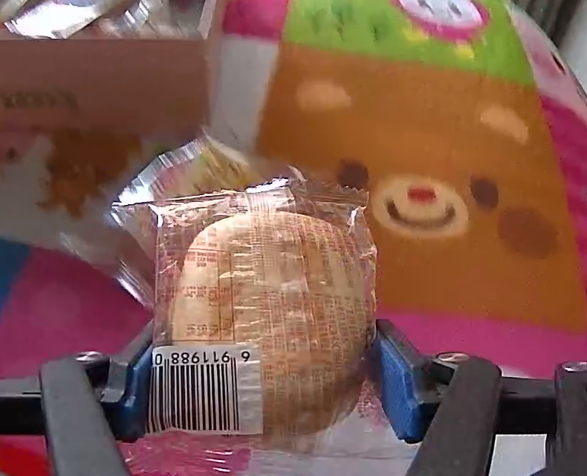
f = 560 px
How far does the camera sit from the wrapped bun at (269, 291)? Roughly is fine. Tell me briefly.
It's 13 cm away.
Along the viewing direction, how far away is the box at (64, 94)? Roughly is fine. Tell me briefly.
Maybe 29 cm.
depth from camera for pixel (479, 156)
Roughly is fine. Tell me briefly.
Around 34 cm.
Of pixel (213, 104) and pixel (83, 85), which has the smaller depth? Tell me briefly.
That's pixel (83, 85).
